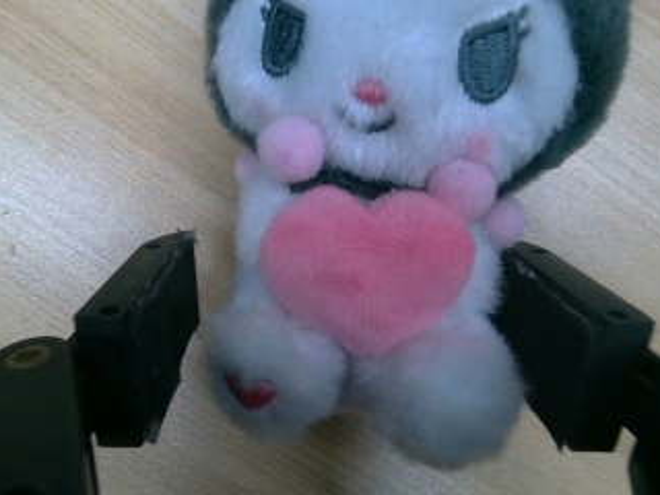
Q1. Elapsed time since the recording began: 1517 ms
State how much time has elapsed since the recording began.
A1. 1517 ms have elapsed since the recording began.

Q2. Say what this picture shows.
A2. A fluffy plush toy with a pink heart on its front lies on a wooden surface between two black gripper jaws.

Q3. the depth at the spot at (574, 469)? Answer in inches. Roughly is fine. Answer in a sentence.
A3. In this image, the depth of the spot at (574, 469) is roughly 5 inches.

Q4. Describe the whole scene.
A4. A white and dark grey plush character lies on a light wood-grain surface, with the top of its head out of frame. It has a pink nose, pink pom-poms near its neck and a big pink heart over its body. Black gripper jaws sit on either side of it.

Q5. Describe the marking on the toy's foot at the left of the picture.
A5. It has a small dark red heart on it.

